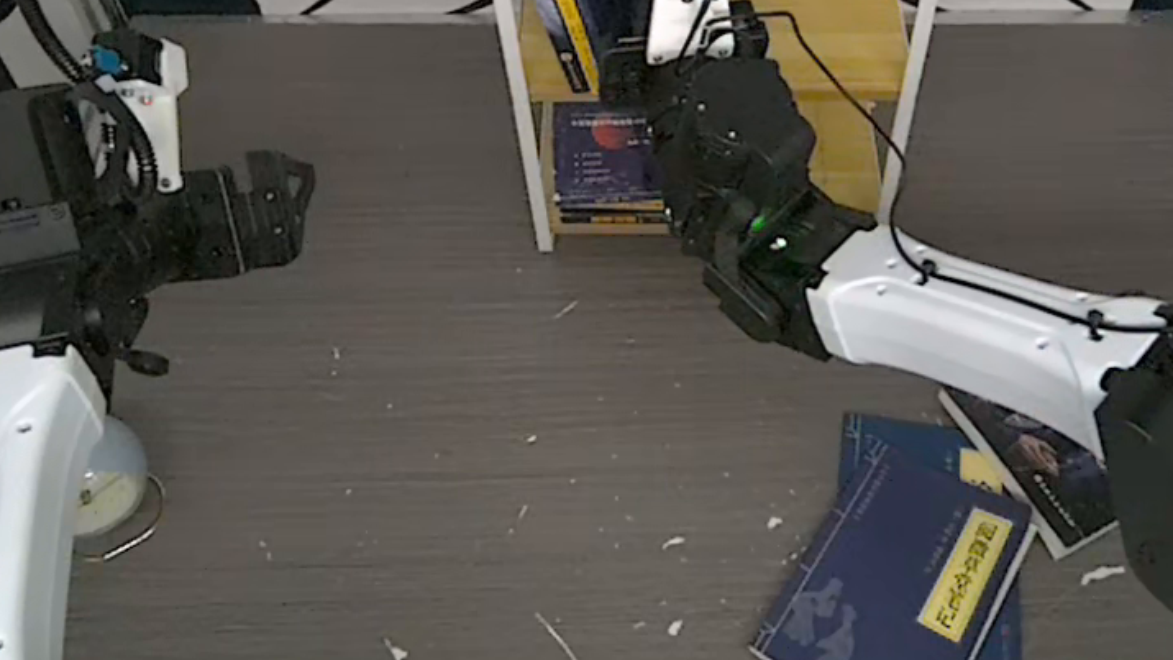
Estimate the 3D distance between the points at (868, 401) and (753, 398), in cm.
8.9
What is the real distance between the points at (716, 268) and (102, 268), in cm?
31.1
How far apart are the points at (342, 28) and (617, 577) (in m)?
0.632
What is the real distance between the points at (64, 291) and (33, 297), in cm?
1.4
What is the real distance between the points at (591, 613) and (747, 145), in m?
0.408
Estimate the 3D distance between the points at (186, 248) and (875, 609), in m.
0.514
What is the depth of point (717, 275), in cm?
68.4
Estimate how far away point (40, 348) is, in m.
0.528
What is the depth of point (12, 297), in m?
0.548
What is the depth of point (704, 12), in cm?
68.4
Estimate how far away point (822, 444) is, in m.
0.948
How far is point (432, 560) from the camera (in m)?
0.905
